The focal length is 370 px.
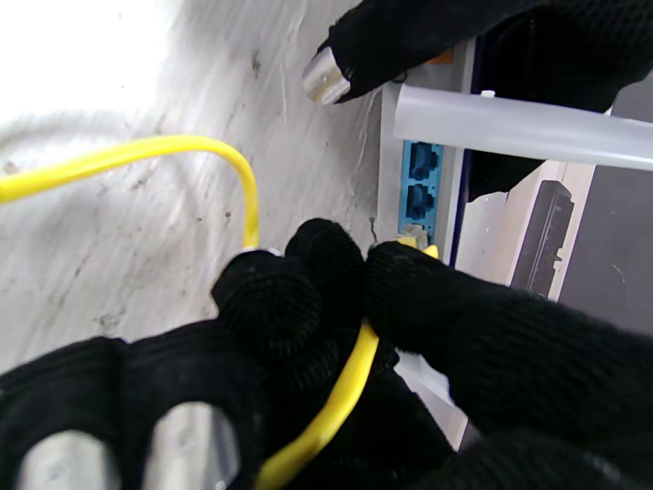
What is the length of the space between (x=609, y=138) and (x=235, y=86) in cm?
12.3

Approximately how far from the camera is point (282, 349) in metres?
0.074

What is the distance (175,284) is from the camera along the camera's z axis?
0.127m

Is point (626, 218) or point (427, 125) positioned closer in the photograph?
point (427, 125)

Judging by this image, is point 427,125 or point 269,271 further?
point 427,125

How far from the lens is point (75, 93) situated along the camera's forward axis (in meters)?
0.096

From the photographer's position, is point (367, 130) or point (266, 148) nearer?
point (266, 148)

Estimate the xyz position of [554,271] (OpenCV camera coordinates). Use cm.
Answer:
(31.4, 3.6, 51.1)

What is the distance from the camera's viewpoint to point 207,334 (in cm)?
7.1

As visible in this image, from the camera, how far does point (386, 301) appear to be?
8.5cm

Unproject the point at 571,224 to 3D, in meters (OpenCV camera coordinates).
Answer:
(0.345, -0.028, 0.520)

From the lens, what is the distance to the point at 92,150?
0.331ft

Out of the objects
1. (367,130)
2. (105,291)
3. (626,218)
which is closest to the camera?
(105,291)

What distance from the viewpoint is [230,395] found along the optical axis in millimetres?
60

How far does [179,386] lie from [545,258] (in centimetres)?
57.0

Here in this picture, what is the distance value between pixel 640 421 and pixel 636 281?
1.760 ft

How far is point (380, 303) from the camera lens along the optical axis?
3.42 inches

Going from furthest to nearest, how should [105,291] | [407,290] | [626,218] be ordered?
1. [626,218]
2. [105,291]
3. [407,290]

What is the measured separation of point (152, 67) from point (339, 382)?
0.104m

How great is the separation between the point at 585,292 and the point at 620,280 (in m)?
0.041

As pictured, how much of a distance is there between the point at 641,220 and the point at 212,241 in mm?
566

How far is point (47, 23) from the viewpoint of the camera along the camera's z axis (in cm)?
8.9

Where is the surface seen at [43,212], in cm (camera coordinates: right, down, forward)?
(-7.2, -0.8, 9.4)
